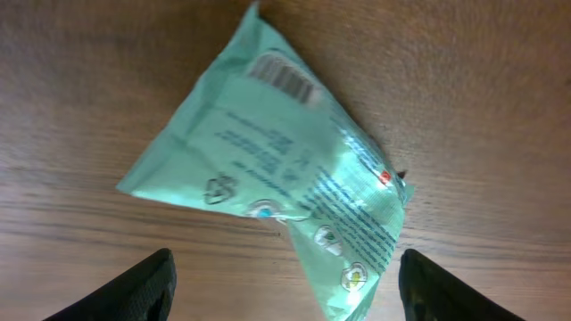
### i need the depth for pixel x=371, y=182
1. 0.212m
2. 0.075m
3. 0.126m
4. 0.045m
3

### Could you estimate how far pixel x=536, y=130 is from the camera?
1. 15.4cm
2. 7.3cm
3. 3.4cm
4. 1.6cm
1

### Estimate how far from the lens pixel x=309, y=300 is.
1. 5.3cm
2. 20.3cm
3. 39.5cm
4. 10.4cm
2

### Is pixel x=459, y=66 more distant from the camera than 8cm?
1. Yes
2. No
1

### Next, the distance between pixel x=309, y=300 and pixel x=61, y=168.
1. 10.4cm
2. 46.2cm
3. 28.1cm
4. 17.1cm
4

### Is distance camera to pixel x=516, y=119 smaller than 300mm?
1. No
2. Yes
2

